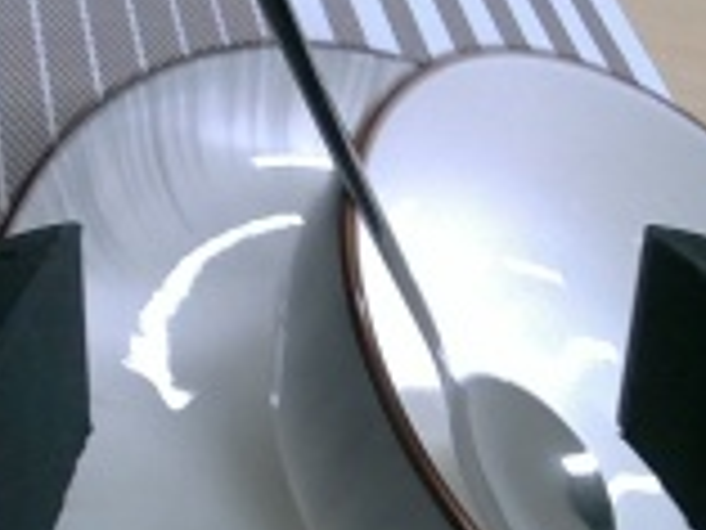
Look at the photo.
Operator: So which is further, the small white ceramic bowl near <577, 366> or point <24, 325>?
[A] the small white ceramic bowl near <577, 366>
[B] point <24, 325>
Robot: A
Operator: Distance of the white round plate near <191, 343> from the lens?
[A] 188 mm
[B] 302 mm
[C] 483 mm
Robot: A
Operator: Pick the nearer of point <344, 460> and point <429, 235>.
[A] point <344, 460>
[B] point <429, 235>
Robot: A
Operator: Is point <110, 38> nearer to the camera than point <483, 244>, or the other way round?
[A] point <483, 244>
[B] point <110, 38>
Robot: A
